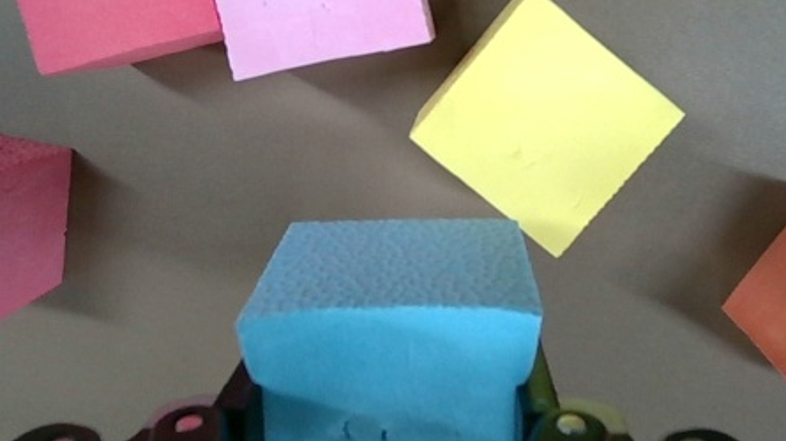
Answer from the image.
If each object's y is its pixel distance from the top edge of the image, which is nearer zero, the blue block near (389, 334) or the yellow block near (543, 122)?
The yellow block.
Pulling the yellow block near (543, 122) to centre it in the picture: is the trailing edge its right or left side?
Right.
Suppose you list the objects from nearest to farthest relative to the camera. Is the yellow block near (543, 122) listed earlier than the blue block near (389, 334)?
No.
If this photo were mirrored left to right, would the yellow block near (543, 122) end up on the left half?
Yes.
